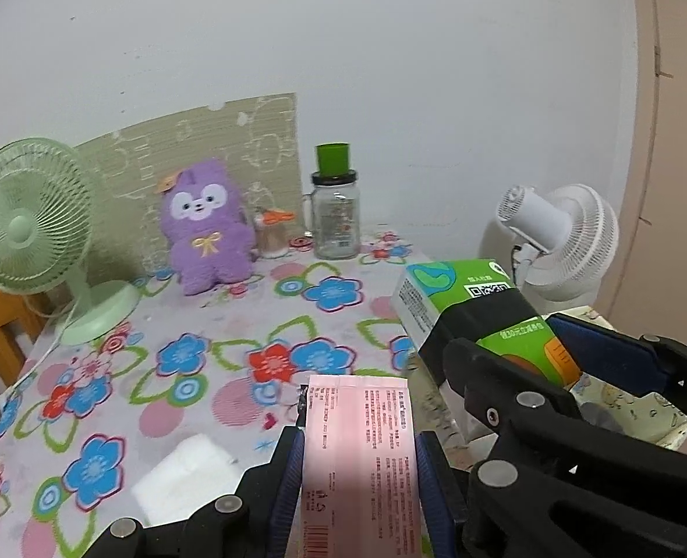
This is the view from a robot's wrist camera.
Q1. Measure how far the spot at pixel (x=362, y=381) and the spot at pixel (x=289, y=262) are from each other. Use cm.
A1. 48.4 cm

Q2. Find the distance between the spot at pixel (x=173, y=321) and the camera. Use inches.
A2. 18.5 in

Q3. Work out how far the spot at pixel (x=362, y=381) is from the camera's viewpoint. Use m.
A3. 0.132 m

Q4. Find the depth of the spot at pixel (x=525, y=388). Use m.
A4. 0.082 m

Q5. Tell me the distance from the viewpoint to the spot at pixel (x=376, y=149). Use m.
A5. 0.685 m

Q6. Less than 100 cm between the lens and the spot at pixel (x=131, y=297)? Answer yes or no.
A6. Yes

